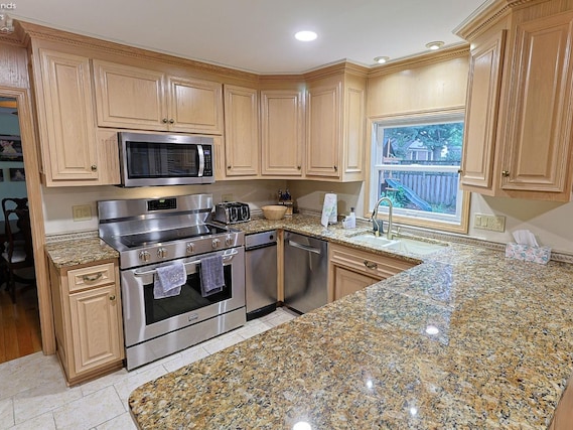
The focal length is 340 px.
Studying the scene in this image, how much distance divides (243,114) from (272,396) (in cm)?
279

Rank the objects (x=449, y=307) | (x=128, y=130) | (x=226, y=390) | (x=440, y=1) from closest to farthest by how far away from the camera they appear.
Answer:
(x=226, y=390) < (x=449, y=307) < (x=440, y=1) < (x=128, y=130)

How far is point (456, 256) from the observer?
2.18 m

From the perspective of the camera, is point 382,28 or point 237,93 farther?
point 237,93

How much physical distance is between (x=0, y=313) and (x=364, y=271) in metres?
3.50

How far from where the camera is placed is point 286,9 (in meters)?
1.87

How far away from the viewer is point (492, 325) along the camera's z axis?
1225mm

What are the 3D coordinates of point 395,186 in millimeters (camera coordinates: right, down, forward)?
(991, -256, 3048)

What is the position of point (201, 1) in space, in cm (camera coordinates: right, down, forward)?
(-44, -112, 179)

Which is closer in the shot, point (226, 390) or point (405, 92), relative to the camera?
point (226, 390)

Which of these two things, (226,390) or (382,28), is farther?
(382,28)

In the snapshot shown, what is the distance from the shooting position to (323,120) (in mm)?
3112

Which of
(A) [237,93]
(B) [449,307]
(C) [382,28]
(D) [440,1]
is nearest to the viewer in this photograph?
(B) [449,307]

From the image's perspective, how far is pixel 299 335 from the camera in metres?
1.19

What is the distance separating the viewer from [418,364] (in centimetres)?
100

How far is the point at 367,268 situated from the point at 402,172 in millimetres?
992

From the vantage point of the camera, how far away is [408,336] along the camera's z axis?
1.15 m

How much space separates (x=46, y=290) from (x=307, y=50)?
2.70 metres

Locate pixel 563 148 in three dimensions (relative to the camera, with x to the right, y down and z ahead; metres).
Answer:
(1.32, -0.32, 1.57)

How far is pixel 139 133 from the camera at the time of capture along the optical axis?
259 centimetres

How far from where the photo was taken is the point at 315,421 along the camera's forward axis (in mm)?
786

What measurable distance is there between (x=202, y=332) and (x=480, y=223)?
2.32 metres

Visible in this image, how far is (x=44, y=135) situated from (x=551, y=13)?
9.71 ft
